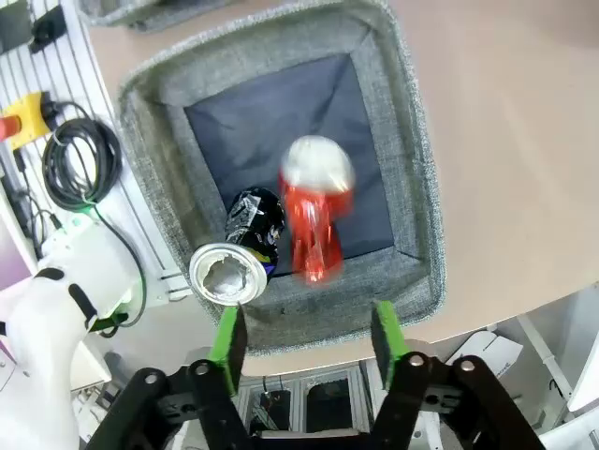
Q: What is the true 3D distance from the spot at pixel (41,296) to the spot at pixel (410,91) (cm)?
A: 47.0
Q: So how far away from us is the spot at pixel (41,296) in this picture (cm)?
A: 34.2
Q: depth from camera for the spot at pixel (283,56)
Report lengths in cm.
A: 27.2
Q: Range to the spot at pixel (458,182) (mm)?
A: 330
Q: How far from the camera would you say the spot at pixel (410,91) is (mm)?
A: 220
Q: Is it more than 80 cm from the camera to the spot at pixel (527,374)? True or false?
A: true
